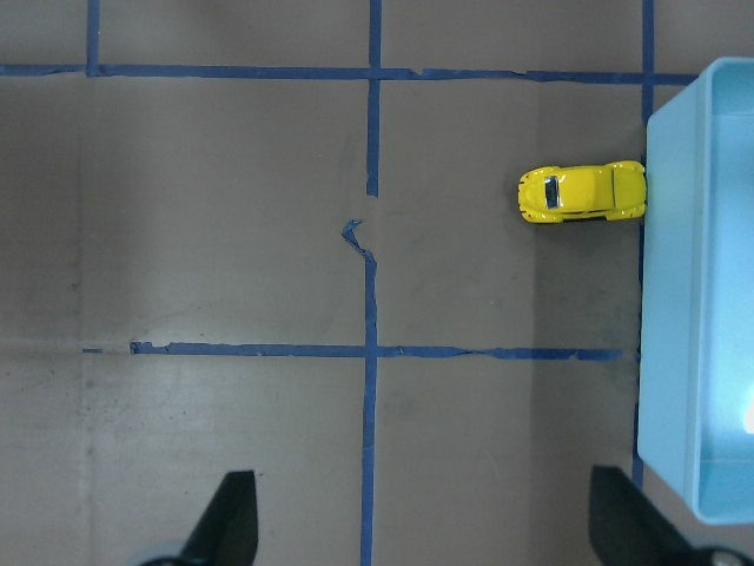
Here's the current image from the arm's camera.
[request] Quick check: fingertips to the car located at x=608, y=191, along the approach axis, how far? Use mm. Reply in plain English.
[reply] Estimated 291 mm.
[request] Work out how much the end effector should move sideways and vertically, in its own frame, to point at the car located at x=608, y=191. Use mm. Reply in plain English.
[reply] Move the gripper 172 mm right and 106 mm up.
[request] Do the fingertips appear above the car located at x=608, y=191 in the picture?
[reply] No.
